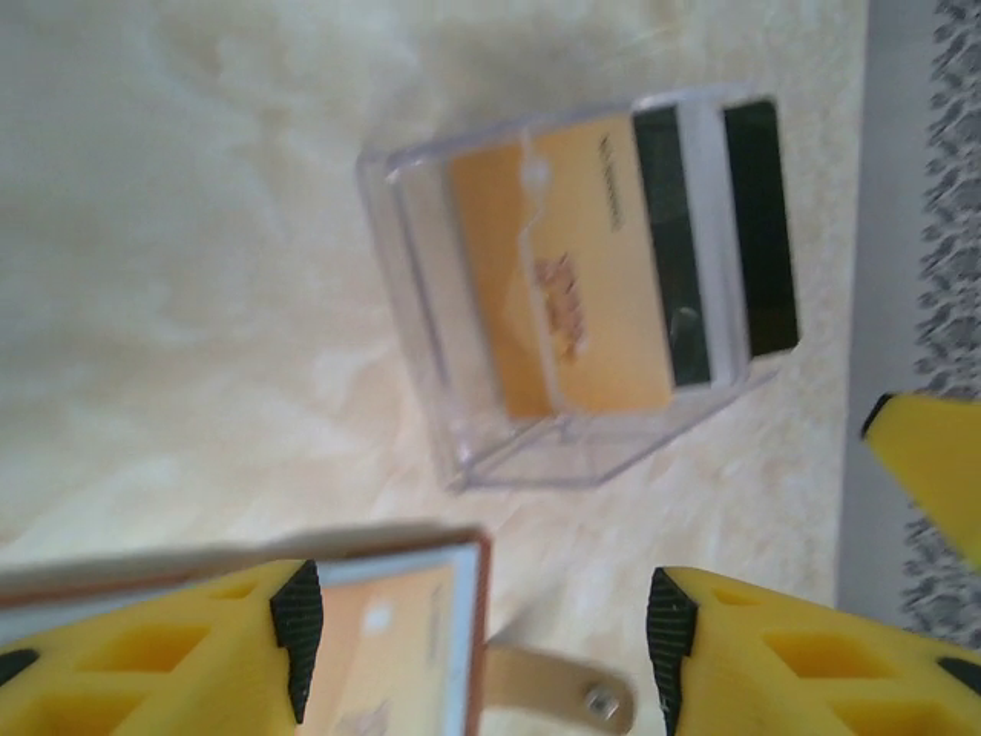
| the tan card near (590, 275) est. width | 5.5 centimetres |
| the tan card near (590, 275) maximum length | 8.3 centimetres |
| the tan card near (590, 275) to the case near (730, 325) straight line | 4.9 centimetres |
| the tan card near (590, 275) depth estimate | 17.7 centimetres |
